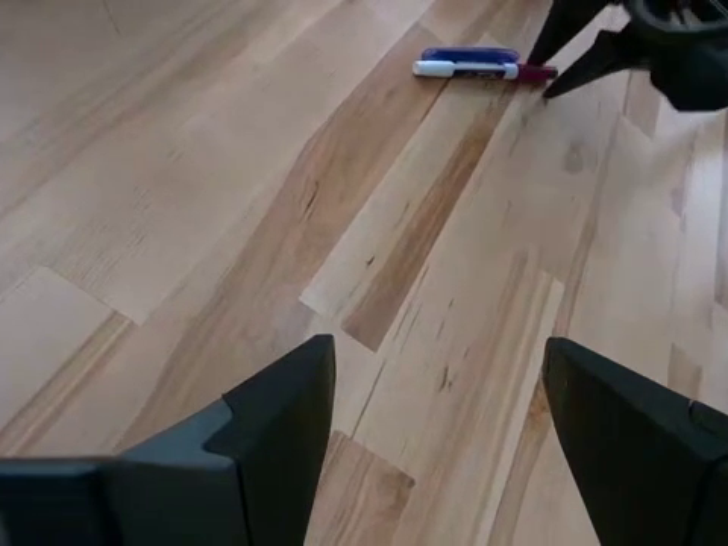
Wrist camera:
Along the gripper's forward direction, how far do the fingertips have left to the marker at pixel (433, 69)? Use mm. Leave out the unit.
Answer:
256
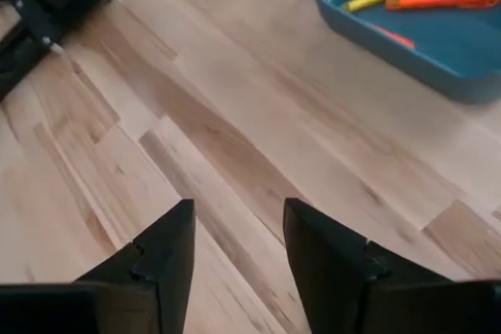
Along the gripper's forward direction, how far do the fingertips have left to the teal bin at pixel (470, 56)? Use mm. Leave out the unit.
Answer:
194
